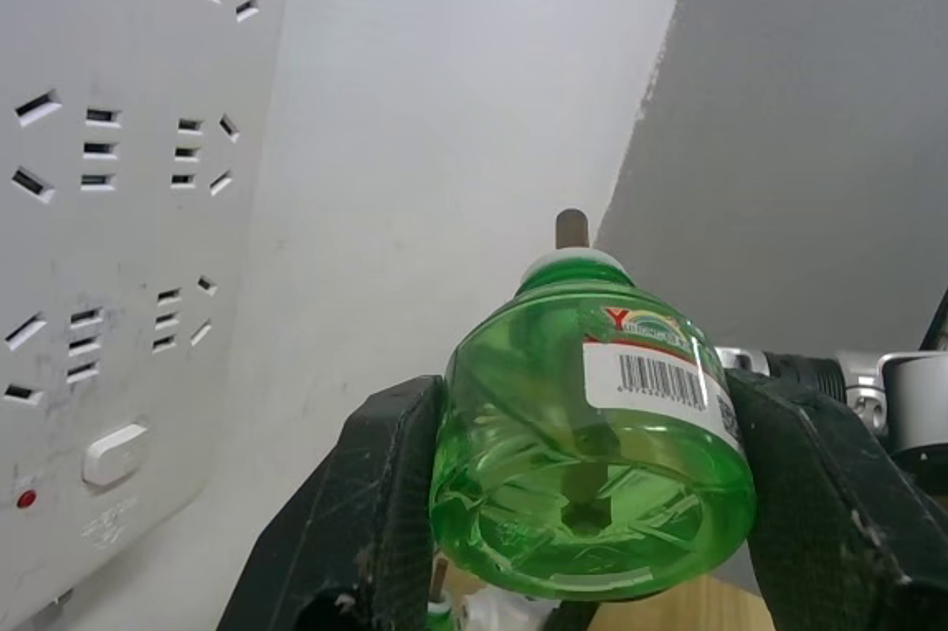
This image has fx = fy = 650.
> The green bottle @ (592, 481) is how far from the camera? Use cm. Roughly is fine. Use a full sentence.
Relative to the camera, the green bottle @ (592, 481) sits at a depth of 8 cm.
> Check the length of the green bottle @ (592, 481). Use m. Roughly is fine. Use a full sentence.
Judging from the image, the green bottle @ (592, 481) is about 0.06 m long.
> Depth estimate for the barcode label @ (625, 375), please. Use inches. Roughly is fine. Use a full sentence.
The distance from the camera to the barcode label @ (625, 375) is 3 in.
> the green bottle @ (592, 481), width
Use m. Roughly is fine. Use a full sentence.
The green bottle @ (592, 481) is roughly 0.04 m across.
